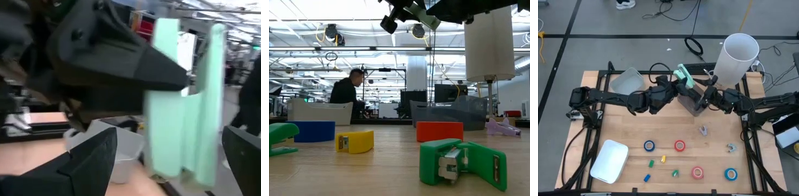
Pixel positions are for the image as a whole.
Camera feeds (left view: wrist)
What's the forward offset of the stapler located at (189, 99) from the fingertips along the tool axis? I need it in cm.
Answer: 1.7 centimeters forward.
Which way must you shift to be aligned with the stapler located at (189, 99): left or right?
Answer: Right, as far as I can tell.
